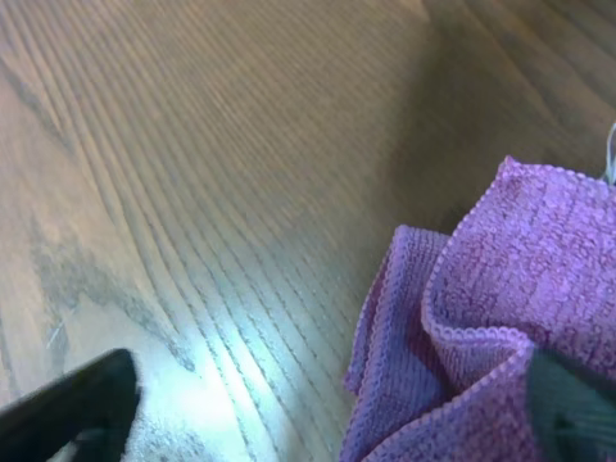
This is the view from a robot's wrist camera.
Please tell me the depth of the cloth at column 583, row 267 as seen from the camera.
I'd estimate 10.9 centimeters.
Compared with the jaws, is the cloth at column 583, row 267 on the left or the right?
Right, that's it.
